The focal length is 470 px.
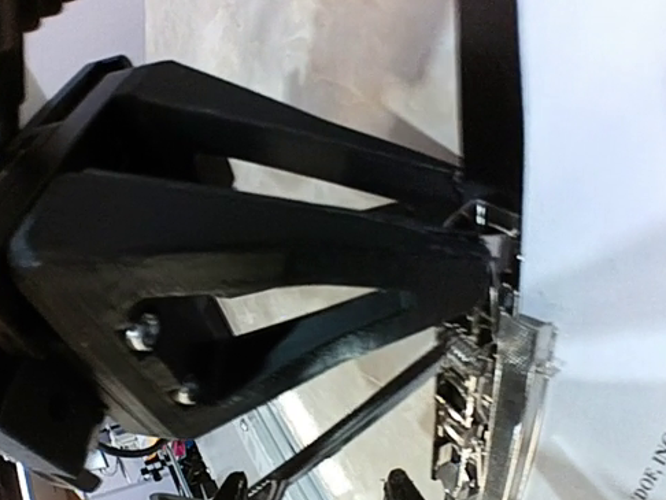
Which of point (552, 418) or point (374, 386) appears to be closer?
point (552, 418)

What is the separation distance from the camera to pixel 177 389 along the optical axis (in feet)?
0.327

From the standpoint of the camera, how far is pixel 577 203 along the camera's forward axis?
2.69 inches

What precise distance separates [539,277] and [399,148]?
0.144 ft

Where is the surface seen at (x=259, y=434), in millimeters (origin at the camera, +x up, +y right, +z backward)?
(-135, -53, -321)

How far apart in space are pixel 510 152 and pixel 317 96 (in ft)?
0.268

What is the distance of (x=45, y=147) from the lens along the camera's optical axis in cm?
8.6

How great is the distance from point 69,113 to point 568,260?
0.119m

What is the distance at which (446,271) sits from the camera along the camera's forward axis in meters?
0.092

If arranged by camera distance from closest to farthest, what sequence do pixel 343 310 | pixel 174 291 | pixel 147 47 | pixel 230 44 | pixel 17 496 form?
pixel 174 291
pixel 343 310
pixel 230 44
pixel 147 47
pixel 17 496

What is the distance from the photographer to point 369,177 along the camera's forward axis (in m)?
0.106

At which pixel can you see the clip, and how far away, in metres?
[507,417], 0.094 metres

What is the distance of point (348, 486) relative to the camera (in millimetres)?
205

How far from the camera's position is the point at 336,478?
0.707 feet

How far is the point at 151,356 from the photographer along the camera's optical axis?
9.2 cm

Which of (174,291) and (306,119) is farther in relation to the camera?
(306,119)

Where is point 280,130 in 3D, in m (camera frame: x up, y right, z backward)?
(0.026, -0.011, -0.100)

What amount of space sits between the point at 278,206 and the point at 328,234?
1.0cm
